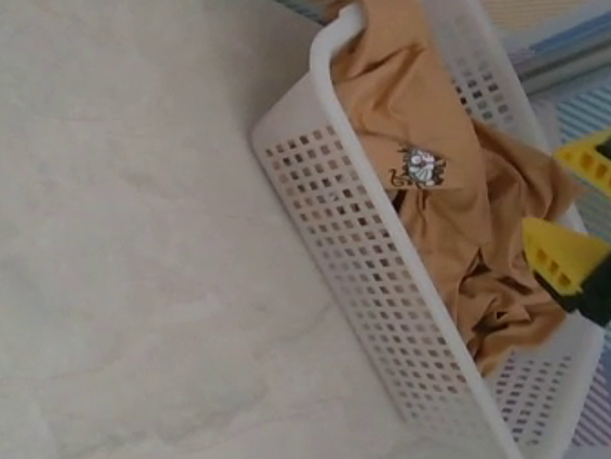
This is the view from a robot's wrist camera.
### What's the depth of the tan-orange t-shirt located at 443,175 in this frame in centimeters? Digits only.
49.3

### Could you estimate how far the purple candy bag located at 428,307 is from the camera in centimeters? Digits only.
purple candy bag not visible

